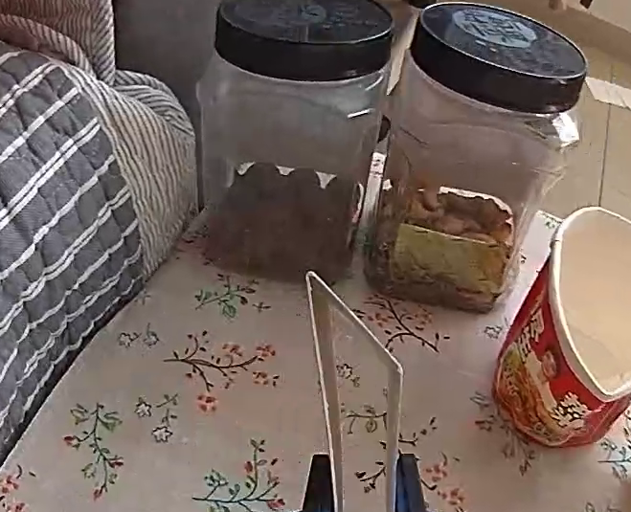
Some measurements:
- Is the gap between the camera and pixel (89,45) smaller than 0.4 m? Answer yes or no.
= Yes
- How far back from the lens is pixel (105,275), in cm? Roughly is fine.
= 30
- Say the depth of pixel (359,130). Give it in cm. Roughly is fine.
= 30
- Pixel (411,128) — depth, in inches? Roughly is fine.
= 12
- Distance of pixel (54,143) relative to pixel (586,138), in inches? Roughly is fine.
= 41
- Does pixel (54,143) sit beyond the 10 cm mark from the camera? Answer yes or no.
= Yes
